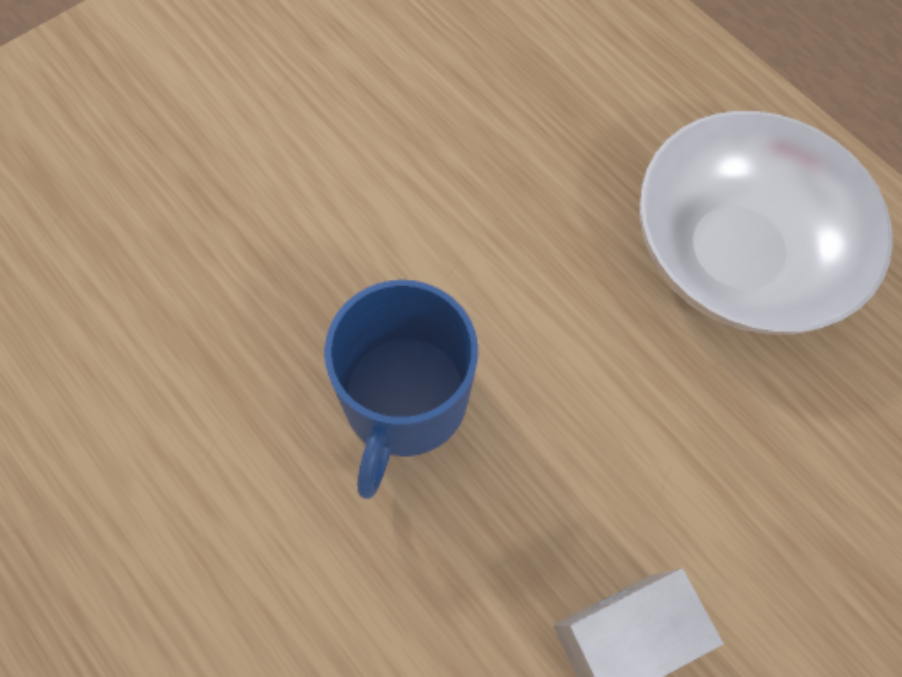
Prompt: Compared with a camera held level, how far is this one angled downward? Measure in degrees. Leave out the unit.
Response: 69

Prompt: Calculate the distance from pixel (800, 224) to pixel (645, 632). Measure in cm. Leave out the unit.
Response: 34.6

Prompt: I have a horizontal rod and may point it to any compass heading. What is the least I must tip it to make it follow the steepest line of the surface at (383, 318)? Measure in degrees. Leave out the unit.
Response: 89

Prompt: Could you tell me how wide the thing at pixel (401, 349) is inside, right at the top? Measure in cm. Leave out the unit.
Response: 8.4

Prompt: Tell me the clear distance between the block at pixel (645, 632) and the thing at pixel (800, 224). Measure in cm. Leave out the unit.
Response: 17.1

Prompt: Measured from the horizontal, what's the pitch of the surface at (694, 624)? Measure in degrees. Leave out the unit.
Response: 0

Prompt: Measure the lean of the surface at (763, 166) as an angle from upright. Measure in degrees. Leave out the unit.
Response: 49

